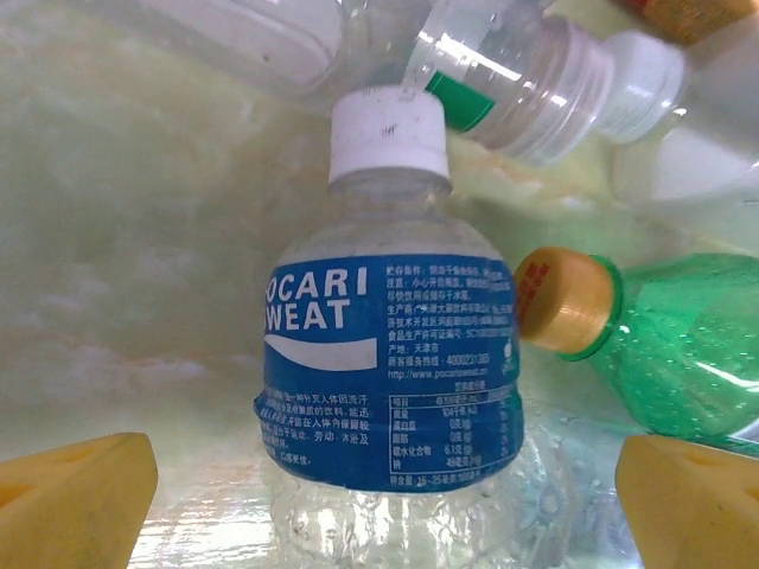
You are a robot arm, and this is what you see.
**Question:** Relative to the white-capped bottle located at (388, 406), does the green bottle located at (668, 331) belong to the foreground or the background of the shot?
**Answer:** the background

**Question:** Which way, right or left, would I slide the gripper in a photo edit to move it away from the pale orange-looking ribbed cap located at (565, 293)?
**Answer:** left

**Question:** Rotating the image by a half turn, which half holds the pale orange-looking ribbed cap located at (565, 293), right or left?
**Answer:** left

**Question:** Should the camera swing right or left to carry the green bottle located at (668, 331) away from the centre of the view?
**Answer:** left

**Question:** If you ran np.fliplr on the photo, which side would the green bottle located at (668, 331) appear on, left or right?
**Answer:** left

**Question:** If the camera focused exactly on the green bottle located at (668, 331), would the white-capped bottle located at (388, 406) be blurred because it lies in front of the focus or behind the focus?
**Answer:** in front of the focus

